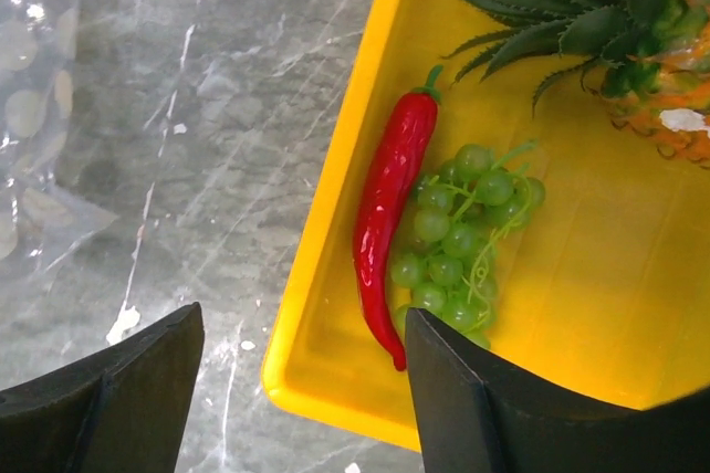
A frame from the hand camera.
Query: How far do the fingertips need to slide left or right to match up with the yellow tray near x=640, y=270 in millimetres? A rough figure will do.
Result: 197 mm right
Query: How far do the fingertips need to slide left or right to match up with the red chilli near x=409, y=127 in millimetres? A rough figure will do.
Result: 52 mm right
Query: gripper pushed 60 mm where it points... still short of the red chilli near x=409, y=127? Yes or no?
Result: Yes
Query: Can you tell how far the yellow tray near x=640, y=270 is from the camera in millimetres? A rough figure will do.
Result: Approximately 286 mm
